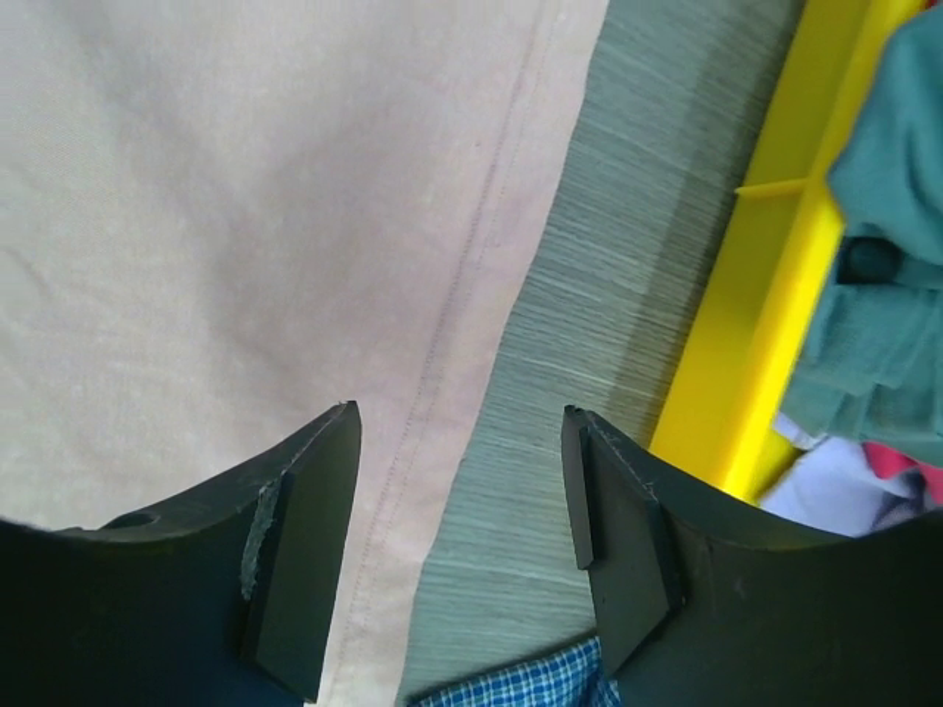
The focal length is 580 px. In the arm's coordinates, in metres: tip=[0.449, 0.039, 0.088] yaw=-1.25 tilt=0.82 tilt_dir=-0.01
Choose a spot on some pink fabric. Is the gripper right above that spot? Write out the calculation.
Pink fabric: pixel (889, 463)
Where the gripper would land: (401, 380)
Gap right in the picture ≈ 0.234 m
Gap up in the picture ≈ -0.048 m
Picture right, in the arm's axes = (cos(yaw), sin(yaw)) = (cos(-1.25), sin(-1.25)) = (0.315, -0.949)
Picture up, in the arm's axes = (-sin(yaw), cos(yaw)) = (0.949, 0.315)
Move = gap right × picture right + gap up × picture up = 0.234 × (0.315, -0.949) + (-0.048) × (0.949, 0.315) = (0.028, -0.237) m
Target = tip + move = (0.449, 0.039) + (0.028, -0.237) = (0.477, -0.198) m
Length of the move = √(0.028² + (-0.237)²) = 0.239 m
Lined up (within 0.02 m)? 0.239 ≥ 0.02, so no
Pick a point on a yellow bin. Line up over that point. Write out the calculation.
Yellow bin: pixel (784, 231)
Where the gripper would land: (401, 380)
Gap right in the picture ≈ 0.137 m
Gap up in the picture ≈ 0.057 m
Picture right, in the arm's axes = (cos(yaw), sin(yaw)) = (cos(-1.25), sin(-1.25)) = (0.315, -0.949)
Picture up, in the arm's axes = (-sin(yaw), cos(yaw)) = (0.949, 0.315)
Move = gap right × picture right + gap up × picture up = 0.137 × (0.315, -0.949) + 0.057 × (0.949, 0.315) = (0.097, -0.112) m
Target = tip + move = (0.449, 0.039) + (0.097, -0.112) = (0.546, -0.073) m
Length of the move = √(0.097² + (-0.112)²) = 0.148 m
Lined up already (within 0.02 m)? 0.148 ≥ 0.02, so no
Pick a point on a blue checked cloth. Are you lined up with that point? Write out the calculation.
Blue checked cloth: pixel (568, 678)
Where the gripper would land: (401, 380)
Gap right in the picture ≈ 0.072 m
Gap up in the picture ≈ -0.135 m
Picture right, in the arm's axes = (cos(yaw), sin(yaw)) = (cos(-1.25), sin(-1.25)) = (0.315, -0.949)
Picture up, in the arm's axes = (-sin(yaw), cos(yaw)) = (0.949, 0.315)
Move = gap right × picture right + gap up × picture up = 0.072 × (0.315, -0.949) + (-0.135) × (0.949, 0.315) = (-0.105, -0.111) m
Target = tip + move = (0.449, 0.039) + (-0.105, -0.111) = (0.344, -0.072) m
Length of the move = √((-0.105)² + (-0.111)²) = 0.153 m
Lined up (within 0.02 m)? 0.153 ≥ 0.02, so no
